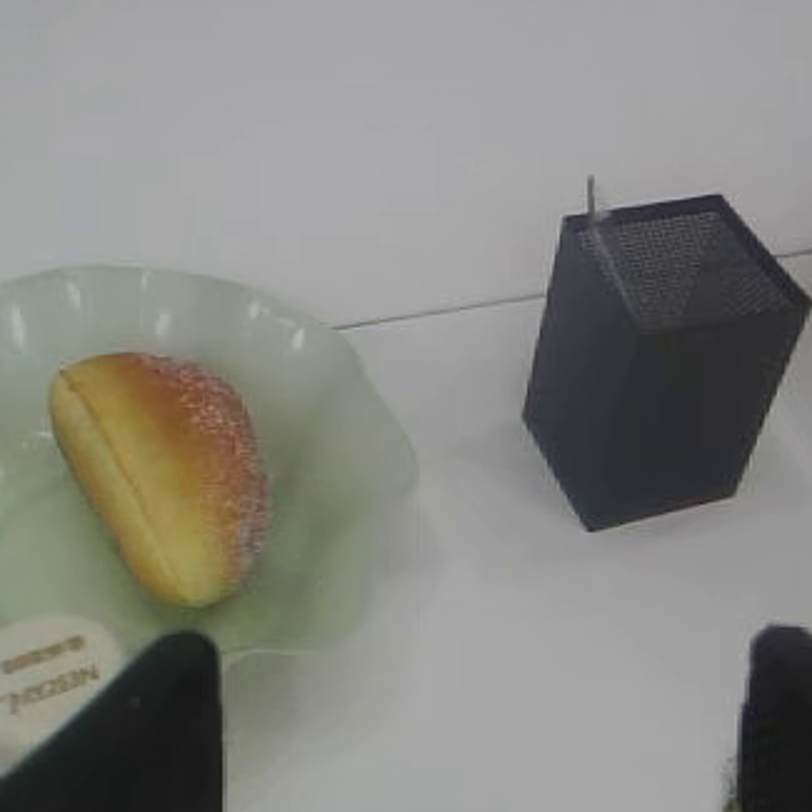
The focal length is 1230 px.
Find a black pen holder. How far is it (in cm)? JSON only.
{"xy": [673, 321], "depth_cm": 43.3}
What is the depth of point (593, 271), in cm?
44.8
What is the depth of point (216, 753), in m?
0.12
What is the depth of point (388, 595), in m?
0.47
